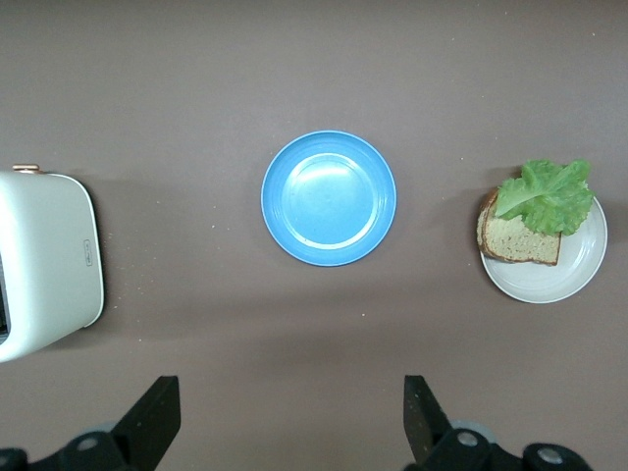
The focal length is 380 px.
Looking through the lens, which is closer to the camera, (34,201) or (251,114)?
(34,201)

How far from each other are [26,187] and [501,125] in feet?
2.14

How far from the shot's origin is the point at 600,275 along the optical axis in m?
0.61

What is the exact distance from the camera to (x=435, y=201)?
1.932 feet

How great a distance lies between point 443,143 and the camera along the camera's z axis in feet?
1.91

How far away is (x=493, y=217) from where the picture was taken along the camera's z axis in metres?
0.55

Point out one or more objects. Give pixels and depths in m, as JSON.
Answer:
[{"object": "leaf", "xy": [546, 194], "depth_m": 0.545}, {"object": "plate", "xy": [549, 276], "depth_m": 0.593}]

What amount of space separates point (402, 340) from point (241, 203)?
333 millimetres

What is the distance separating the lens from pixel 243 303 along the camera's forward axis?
59.5 cm

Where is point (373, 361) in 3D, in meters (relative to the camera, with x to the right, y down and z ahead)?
(0.090, 0.196, 0.609)

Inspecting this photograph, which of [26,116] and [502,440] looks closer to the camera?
[26,116]

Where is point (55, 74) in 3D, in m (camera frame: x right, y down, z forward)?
(-0.385, -0.243, 0.554)

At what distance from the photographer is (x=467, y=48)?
0.57 m

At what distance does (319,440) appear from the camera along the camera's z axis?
61.9 centimetres

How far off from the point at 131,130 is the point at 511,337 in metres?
0.68

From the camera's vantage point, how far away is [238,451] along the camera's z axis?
61.7 cm

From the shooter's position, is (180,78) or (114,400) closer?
(180,78)

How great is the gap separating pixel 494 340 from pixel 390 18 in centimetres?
52.5
